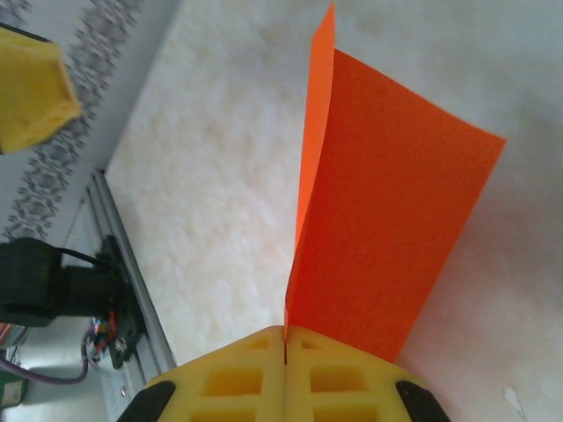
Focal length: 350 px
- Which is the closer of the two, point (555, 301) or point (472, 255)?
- point (555, 301)
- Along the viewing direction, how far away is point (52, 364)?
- about 0.594 m
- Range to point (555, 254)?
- about 0.146 m
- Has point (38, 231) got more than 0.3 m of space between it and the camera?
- yep
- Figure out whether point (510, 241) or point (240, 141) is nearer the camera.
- point (510, 241)
